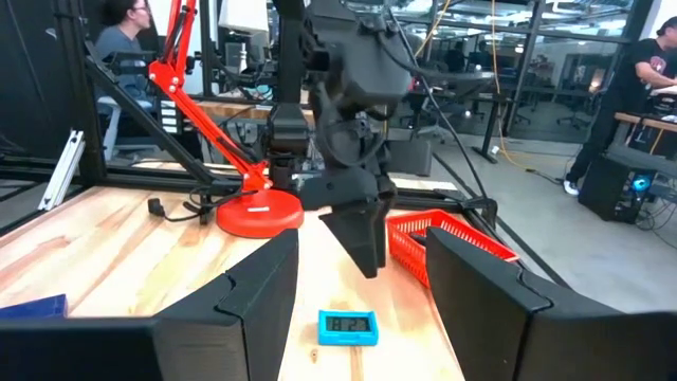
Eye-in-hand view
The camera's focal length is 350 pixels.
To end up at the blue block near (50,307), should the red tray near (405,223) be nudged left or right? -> Left
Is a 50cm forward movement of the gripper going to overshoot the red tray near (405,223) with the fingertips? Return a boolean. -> True
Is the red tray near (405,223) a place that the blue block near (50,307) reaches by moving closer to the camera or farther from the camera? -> Farther
